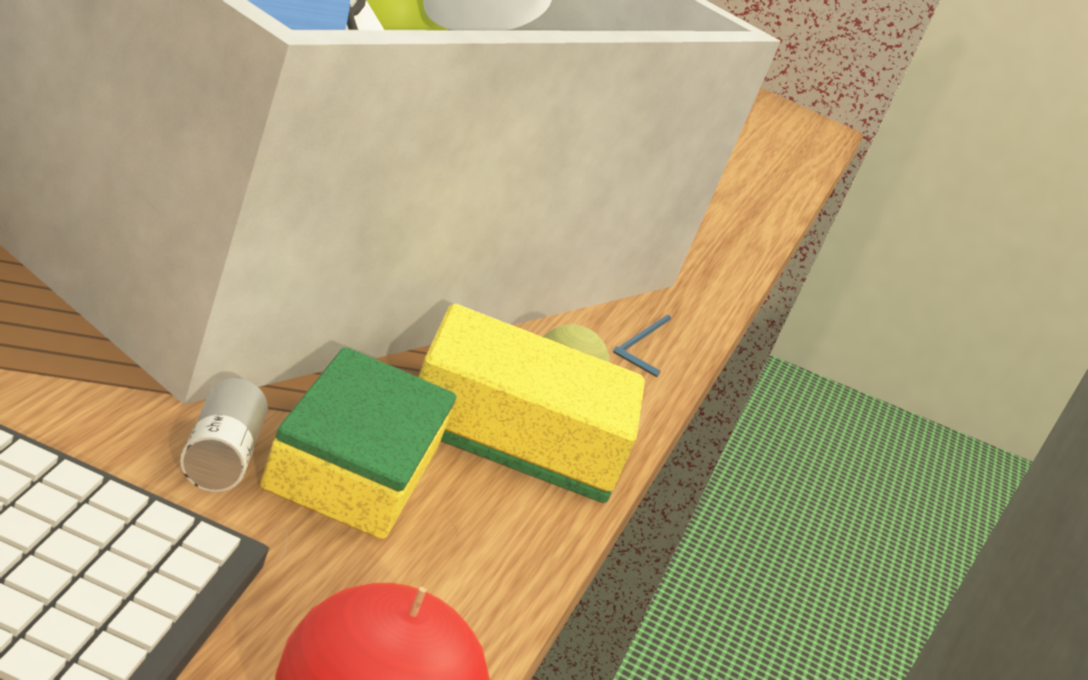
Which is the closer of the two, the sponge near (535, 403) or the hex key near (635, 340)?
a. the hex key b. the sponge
b
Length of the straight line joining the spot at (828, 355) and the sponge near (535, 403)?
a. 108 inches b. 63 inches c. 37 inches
a
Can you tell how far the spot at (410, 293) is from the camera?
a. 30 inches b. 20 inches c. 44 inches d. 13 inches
a
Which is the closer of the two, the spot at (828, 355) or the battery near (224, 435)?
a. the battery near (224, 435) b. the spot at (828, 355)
a
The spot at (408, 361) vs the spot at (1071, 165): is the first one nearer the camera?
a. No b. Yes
b
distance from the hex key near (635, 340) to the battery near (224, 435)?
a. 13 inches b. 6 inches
a
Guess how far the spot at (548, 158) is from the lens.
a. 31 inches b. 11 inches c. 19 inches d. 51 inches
a
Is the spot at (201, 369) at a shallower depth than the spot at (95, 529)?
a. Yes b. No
b
